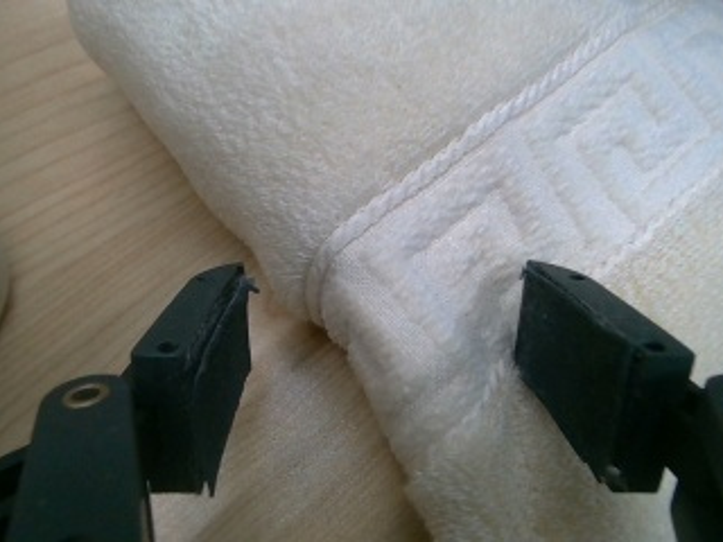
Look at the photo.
Depth reading at the corded hem at (328, 272)?
Answer: 9.8 centimeters
From the spot at pixel (294, 23), how far is the spot at pixel (620, 308)?
Answer: 11.1 centimeters
the spot at pixel (294, 23) vs the spot at pixel (575, 371), which is further away
Answer: the spot at pixel (294, 23)
In this picture, how far from the camera is the spot at pixel (319, 132)?
Answer: 11.1 centimeters
How far is the spot at pixel (563, 48) from where the picture was taken?
Answer: 16.3 centimeters
How far is the spot at pixel (620, 308) from me, looking through this camera?
Answer: 8.2 centimeters
Taking 6.7 centimeters as the threshold, is the spot at pixel (572, 240) beyond it from the camera? Answer yes or no.
Answer: yes
Range to the spot at pixel (272, 448)?
Answer: 11.6 centimeters
